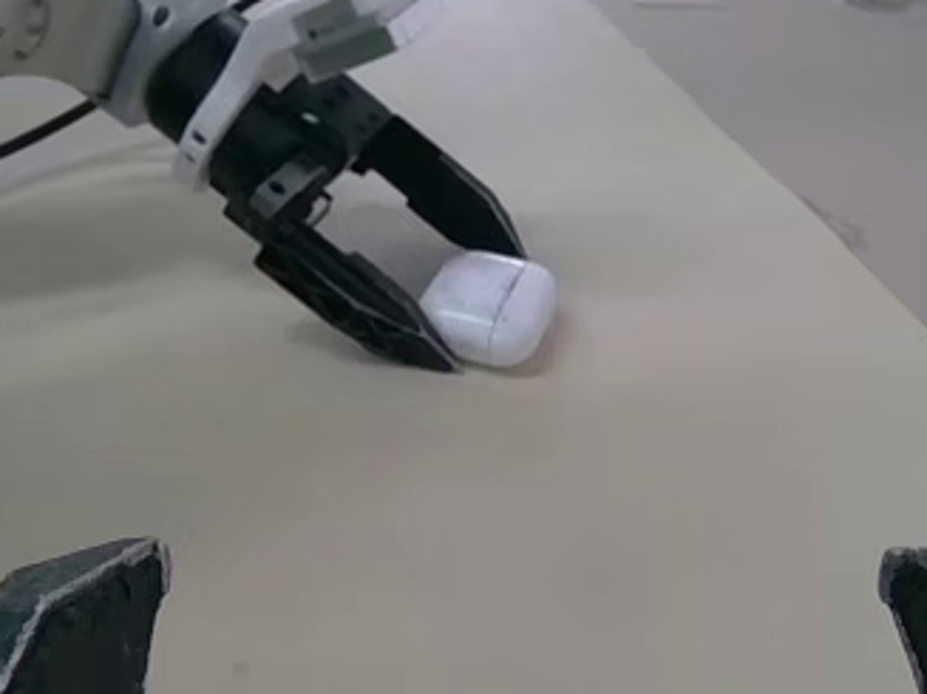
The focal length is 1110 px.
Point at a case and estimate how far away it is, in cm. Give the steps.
Pixel: (489, 307)
Opposite edges: (424, 296), (552, 322)
Apparent size = sqrt((552 - 424)**2 + (322 - 296)**2) = 131 px
Physical size ~ 4.4 cm
Distance from the camera = focal length * physical size / apparent size = 1110 * 4.4 / 131 = 37.3 cm
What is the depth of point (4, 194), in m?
0.426
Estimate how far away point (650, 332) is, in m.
0.392
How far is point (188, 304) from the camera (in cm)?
38.6
